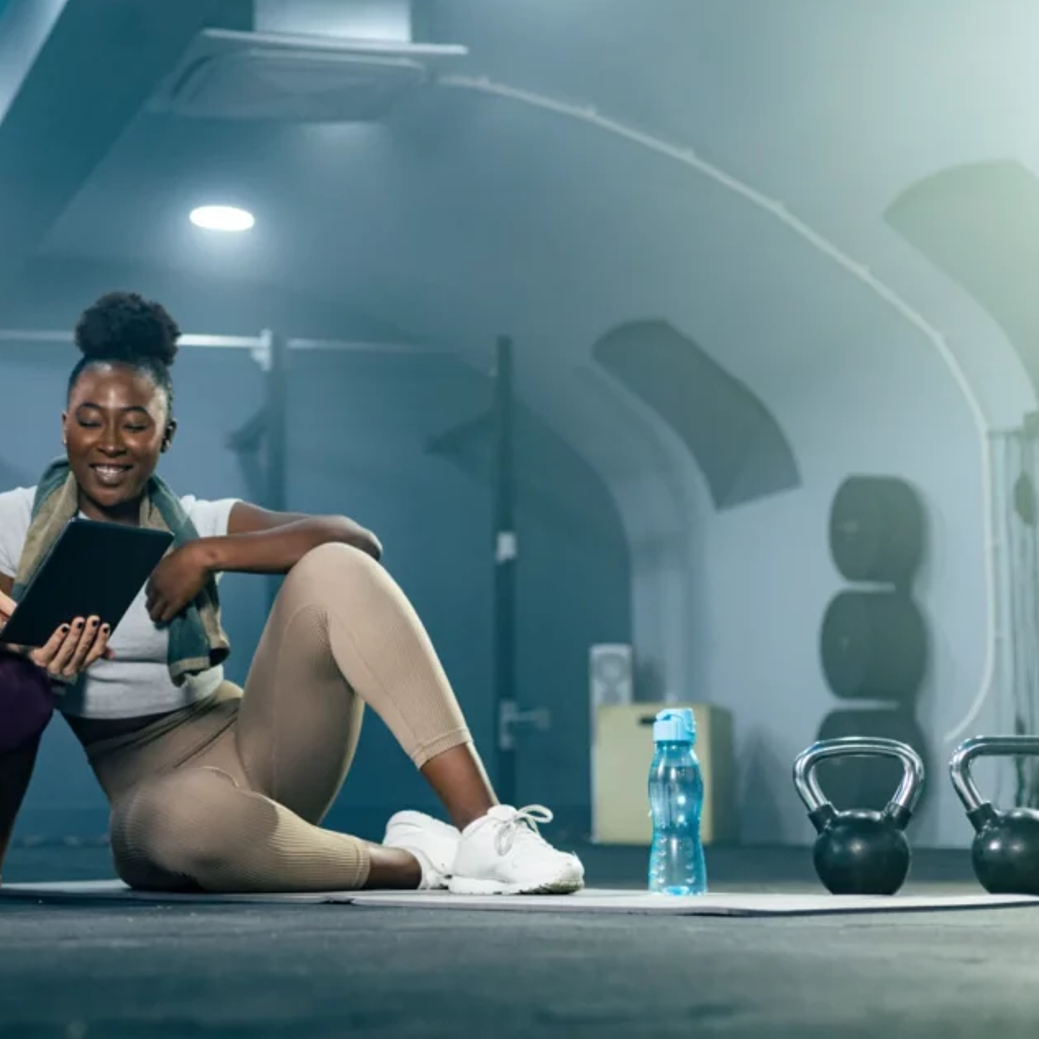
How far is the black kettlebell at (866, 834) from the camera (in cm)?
269.3
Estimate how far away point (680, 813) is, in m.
2.773
